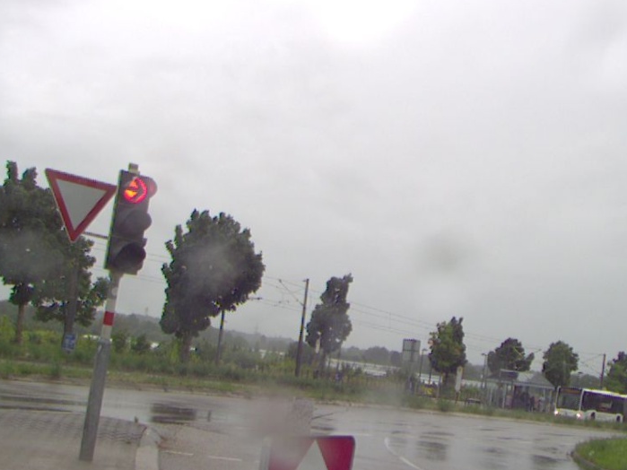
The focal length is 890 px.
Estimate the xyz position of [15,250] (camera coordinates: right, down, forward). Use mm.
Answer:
(-14211, 819, 43321)

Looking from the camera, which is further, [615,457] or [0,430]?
[615,457]

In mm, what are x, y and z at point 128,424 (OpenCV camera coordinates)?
(-2922, 2903, 13902)

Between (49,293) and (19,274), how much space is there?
19.0m

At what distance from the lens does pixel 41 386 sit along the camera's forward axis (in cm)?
2115

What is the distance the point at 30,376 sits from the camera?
71.8ft

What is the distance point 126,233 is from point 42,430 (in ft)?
11.7

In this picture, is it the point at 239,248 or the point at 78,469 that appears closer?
the point at 78,469

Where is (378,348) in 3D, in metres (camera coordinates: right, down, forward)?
(0.21, 0.35, 2.82)

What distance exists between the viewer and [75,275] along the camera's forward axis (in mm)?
52285

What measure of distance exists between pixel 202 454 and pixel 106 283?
51.7 metres

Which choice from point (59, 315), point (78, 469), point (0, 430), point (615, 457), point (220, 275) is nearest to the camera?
point (78, 469)

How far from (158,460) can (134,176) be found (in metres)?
3.55

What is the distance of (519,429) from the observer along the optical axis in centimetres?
3309

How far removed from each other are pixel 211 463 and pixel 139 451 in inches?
38.8

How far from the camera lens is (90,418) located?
14.1m

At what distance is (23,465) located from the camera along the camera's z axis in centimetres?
914

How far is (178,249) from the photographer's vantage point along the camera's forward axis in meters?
51.9

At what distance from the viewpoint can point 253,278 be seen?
5116 centimetres

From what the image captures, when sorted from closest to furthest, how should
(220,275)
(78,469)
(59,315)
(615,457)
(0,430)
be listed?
(78,469) → (0,430) → (615,457) → (220,275) → (59,315)

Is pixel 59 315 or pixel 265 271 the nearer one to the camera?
pixel 265 271

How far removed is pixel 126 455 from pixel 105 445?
2.07ft

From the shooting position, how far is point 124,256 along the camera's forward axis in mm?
10315
